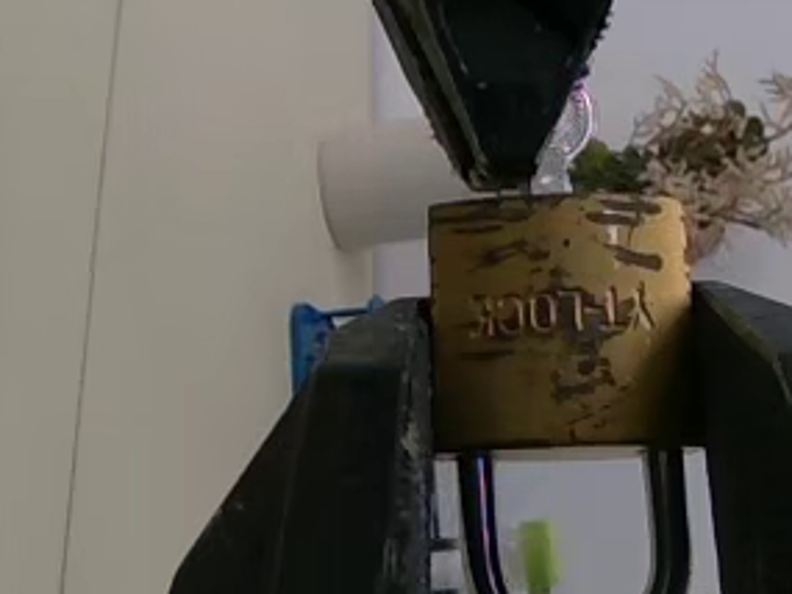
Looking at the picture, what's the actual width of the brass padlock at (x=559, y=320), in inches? 0.9
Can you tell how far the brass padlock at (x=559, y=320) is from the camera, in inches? 3.8
